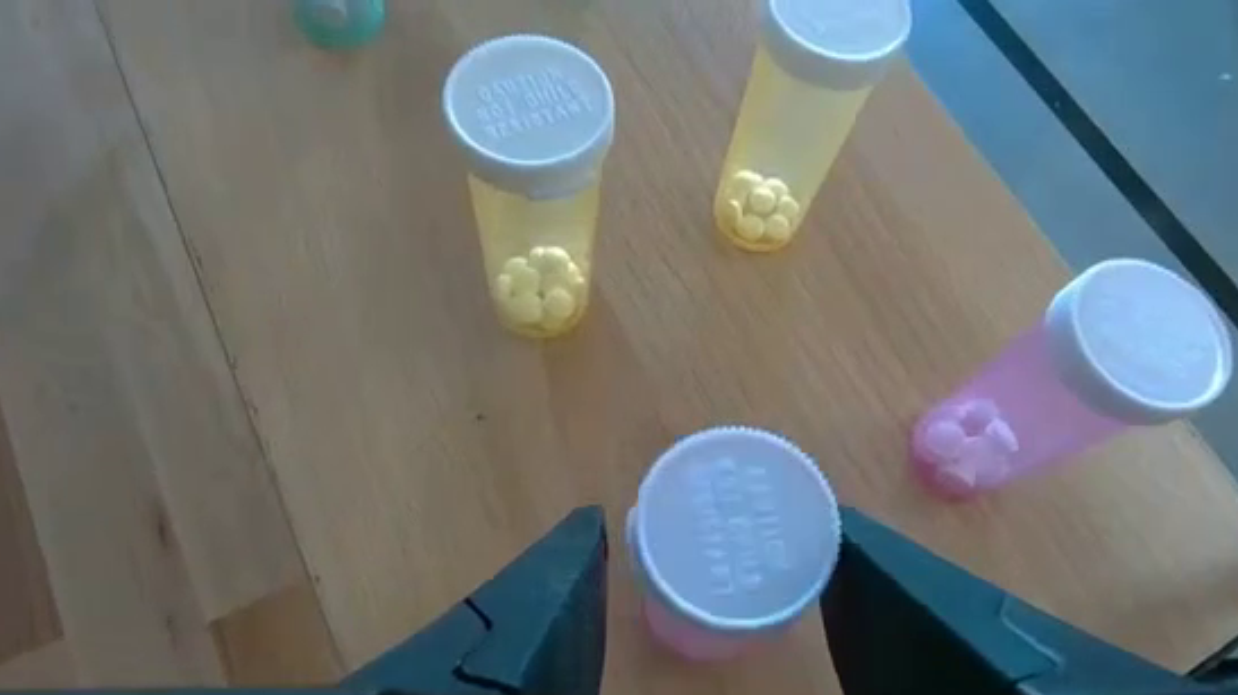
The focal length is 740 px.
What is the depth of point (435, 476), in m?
0.152
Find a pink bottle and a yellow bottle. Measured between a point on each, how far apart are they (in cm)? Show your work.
Pink bottle: at (1119, 365), depth ≈ 11.0 cm
Yellow bottle: at (526, 91), depth ≈ 11.1 cm
Gap across the image ≈ 9.9 cm
Depth gap = 11.1 - 11.0 = 0.1 cm
Total distance = √(gap across the image² + depth gap²) = √(9.9² + 0.1²) = 9.9 cm
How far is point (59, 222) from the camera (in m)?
0.319
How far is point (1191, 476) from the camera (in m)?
0.178
